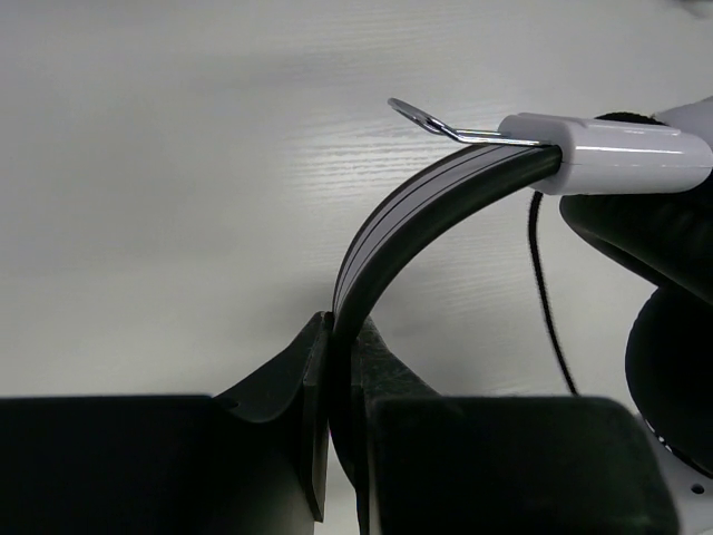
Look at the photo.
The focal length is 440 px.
Question: Could you figure out which of the spot at (261, 313) and the spot at (488, 146) is farther away?
a. the spot at (261, 313)
b. the spot at (488, 146)
Answer: a

Question: How far is the spot at (329, 69) from me, looking through this camera?
a. 12.0 in
b. 18.9 in
Answer: a

Question: Would you say the spot at (382, 240) lies more than 3 in from where the camera is?
a. Yes
b. No
Answer: a

Question: Is the spot at (67, 145) out past 5 in from the camera?
a. Yes
b. No
Answer: a

Question: how far apart the spot at (488, 146) and the spot at (382, 240)
a. 1.5 in
b. 0.8 in
Answer: a

